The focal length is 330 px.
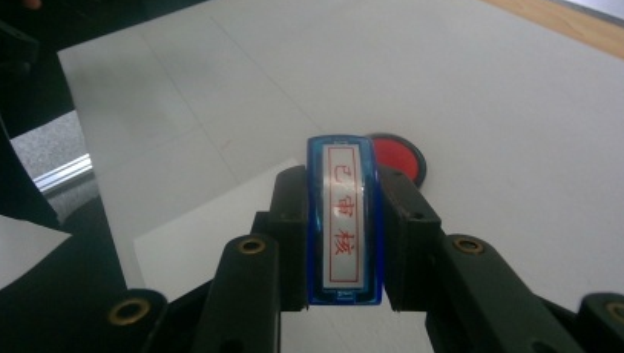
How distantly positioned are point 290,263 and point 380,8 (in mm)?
448

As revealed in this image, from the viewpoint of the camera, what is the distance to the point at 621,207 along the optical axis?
9.65 inches

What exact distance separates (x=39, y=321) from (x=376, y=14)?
467 millimetres

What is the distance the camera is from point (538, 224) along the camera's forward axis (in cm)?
24.2

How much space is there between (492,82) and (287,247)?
0.345m

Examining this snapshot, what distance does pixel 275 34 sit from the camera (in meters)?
0.423

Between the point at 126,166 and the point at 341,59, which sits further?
the point at 341,59

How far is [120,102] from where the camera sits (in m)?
0.366

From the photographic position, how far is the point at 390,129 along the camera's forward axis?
31.1 centimetres

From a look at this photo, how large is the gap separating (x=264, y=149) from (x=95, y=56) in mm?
294

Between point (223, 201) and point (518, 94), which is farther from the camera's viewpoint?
point (518, 94)

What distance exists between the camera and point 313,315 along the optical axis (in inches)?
8.56

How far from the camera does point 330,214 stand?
8.5cm

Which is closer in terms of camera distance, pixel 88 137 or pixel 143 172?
pixel 143 172

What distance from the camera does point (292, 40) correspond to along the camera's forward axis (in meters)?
0.411

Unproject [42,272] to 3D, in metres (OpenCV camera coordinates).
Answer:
(-0.226, 0.080, 0.275)

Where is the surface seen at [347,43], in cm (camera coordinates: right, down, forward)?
(4.2, -15.9, 39.9)

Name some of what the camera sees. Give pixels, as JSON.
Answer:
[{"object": "stamp", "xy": [345, 221]}]
